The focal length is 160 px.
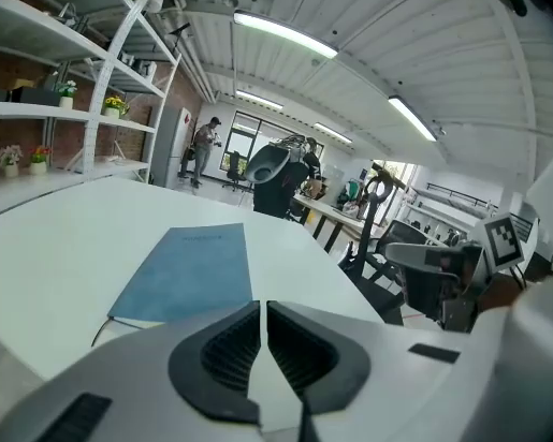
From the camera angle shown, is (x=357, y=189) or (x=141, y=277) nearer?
(x=141, y=277)

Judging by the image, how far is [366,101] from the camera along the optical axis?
2561 mm

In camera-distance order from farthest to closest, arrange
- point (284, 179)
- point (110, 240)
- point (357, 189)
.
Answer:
point (357, 189) > point (284, 179) > point (110, 240)

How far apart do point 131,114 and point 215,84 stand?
3063 millimetres

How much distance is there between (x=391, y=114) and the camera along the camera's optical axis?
254.8cm

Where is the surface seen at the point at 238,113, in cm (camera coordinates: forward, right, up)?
(453.8, -114.0, 346.8)

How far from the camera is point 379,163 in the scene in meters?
5.327

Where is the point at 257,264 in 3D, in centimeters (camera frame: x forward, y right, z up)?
(31.3, -3.8, -8.7)

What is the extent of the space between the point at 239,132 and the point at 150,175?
11.402 feet

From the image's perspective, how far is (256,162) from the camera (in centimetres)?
142.7

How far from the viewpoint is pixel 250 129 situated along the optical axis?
4803 millimetres

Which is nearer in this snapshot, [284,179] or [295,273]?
[295,273]

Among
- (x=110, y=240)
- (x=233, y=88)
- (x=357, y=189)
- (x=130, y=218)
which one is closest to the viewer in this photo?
(x=110, y=240)

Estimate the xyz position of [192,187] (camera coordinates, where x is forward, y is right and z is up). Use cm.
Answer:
(349.6, -197.3, 81.7)

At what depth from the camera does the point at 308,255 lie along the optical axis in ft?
1.430

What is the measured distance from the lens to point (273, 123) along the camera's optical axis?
4807mm

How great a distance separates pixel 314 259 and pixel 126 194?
1.899ft

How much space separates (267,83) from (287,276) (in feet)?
14.006

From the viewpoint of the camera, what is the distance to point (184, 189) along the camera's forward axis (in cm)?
309.1

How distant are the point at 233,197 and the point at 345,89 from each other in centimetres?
332.6

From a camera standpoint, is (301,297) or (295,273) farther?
(295,273)

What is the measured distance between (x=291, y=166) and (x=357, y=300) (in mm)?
1296

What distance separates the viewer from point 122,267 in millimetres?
163
